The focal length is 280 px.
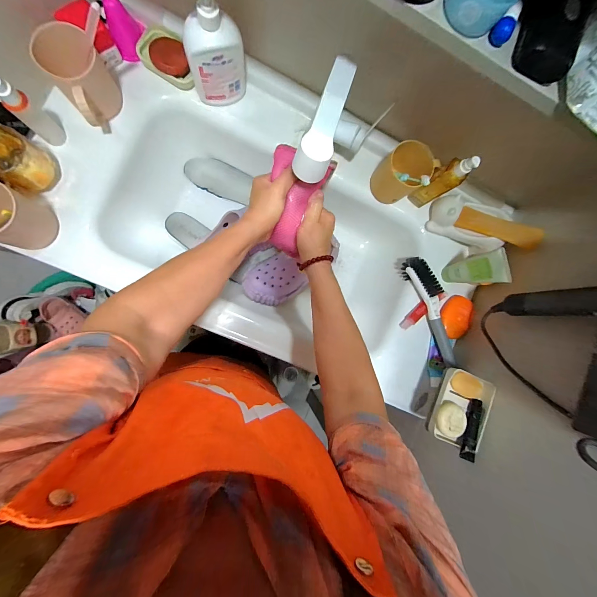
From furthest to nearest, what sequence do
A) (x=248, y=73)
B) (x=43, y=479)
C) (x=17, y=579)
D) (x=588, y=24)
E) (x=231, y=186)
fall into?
(x=231, y=186)
(x=248, y=73)
(x=588, y=24)
(x=43, y=479)
(x=17, y=579)

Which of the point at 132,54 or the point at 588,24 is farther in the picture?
the point at 132,54

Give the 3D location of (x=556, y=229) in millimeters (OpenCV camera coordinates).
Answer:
(426, -114, 460)

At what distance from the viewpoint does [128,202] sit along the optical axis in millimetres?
577

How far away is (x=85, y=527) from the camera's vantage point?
0.14 meters

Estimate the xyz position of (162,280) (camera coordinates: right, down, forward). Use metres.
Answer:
(-0.153, -0.021, 0.314)

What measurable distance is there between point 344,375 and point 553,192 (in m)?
0.45

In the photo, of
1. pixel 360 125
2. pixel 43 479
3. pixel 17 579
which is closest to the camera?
pixel 17 579

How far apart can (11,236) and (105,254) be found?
0.453 feet

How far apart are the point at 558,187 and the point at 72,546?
26.39 inches

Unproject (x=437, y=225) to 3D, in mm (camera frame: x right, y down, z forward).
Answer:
(285, -150, 571)

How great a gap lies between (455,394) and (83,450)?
1.709ft

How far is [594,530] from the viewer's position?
1.011 feet

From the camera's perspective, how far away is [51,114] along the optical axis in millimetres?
513

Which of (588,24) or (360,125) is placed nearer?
(588,24)

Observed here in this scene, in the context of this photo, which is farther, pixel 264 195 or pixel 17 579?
pixel 264 195

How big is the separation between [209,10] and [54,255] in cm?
47.7

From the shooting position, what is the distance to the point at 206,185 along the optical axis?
0.67 metres

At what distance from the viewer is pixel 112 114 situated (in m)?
0.52

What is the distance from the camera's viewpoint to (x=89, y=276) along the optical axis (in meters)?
0.56

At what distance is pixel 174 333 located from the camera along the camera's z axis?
318 mm

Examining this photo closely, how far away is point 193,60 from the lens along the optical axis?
0.46 metres

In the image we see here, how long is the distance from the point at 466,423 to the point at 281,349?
1.138ft
